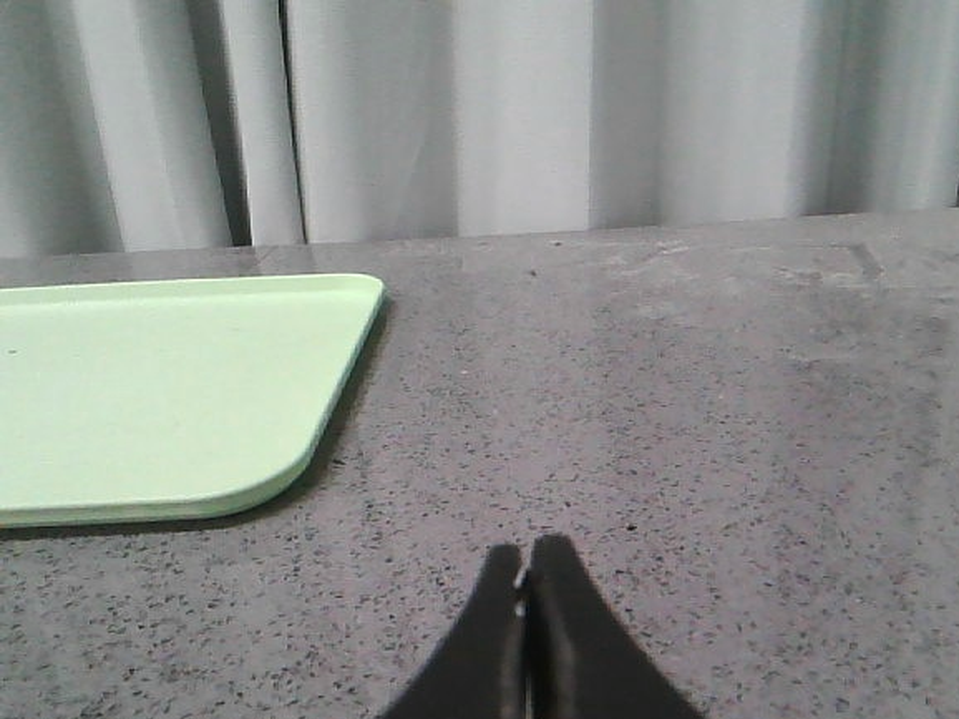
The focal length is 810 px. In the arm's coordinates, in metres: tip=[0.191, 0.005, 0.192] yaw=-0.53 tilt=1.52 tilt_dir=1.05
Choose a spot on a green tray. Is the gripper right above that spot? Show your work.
Green tray: at (150, 399)
Where the gripper would land: below the image
Gap right in the image ≈ -0.193 m
Gap up in the image ≈ 0.259 m
Image right, in the arm's axes = (cos(yaw), sin(yaw)) = (cos(-0.53), sin(-0.53)) = (0.863, -0.506)
Image up, in the arm's axes = (-sin(yaw), cos(yaw)) = (0.506, 0.863)
Move = gap right × image right + gap up × image up = -0.193 × (0.863, -0.506) + 0.259 × (0.506, 0.863) = (-0.036, 0.321) m
New position = tip + move = (0.191, 0.005) + (-0.036, 0.321) = (0.155, 0.326) m
Length of the move = √((-0.036)² + 0.321²) = 0.323 m
Lined up (within 0.02 m)? 0.323 ≥ 0.02, so no
